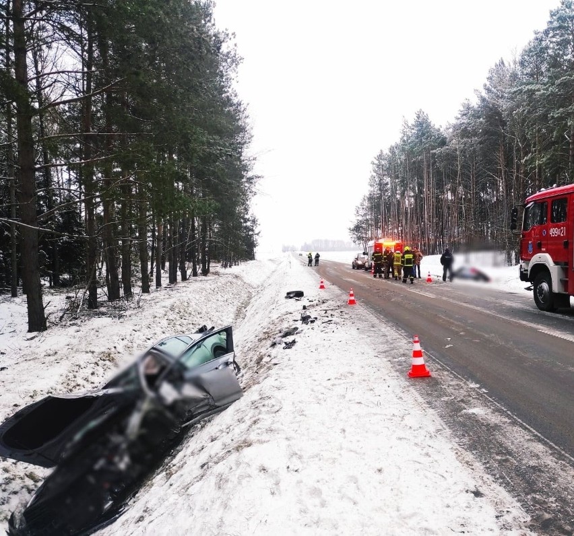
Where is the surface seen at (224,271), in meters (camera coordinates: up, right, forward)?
(-0.30, -6.33, 36.81)

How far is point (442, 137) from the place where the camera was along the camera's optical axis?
152ft

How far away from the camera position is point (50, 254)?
78.6 feet

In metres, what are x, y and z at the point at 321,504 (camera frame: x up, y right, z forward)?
(-2.07, 0.30, 3.20)

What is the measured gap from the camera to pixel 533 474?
11.5ft

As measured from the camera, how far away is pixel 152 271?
27062mm

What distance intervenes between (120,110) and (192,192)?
875cm

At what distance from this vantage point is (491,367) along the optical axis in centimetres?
620

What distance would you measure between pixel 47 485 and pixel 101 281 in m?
15.3

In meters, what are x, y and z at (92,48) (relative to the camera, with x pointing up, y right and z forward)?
(7.15, -6.34, 11.95)

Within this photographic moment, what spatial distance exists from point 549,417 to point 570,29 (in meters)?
31.1

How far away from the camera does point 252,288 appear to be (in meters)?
28.6

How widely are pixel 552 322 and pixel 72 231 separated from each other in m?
21.8

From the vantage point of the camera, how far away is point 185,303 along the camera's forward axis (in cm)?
1570

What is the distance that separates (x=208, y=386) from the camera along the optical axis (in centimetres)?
523

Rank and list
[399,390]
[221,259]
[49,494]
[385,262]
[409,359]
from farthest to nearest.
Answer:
[221,259]
[385,262]
[409,359]
[399,390]
[49,494]

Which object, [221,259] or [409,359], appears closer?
[409,359]

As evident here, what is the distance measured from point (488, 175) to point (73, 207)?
19.3m

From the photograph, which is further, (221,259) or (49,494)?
(221,259)

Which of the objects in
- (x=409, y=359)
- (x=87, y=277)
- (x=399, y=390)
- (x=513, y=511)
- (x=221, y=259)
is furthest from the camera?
(x=221, y=259)

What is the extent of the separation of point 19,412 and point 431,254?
5628 mm

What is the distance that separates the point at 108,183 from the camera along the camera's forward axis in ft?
36.2

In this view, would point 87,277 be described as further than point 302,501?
Yes
